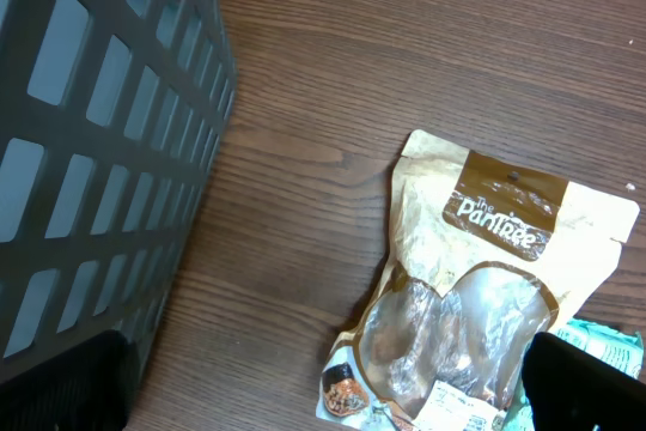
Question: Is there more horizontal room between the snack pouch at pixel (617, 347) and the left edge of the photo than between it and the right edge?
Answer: Yes.

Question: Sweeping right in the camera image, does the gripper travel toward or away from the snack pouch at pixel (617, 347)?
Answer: Toward.

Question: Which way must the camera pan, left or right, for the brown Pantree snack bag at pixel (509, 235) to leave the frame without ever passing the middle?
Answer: Left.

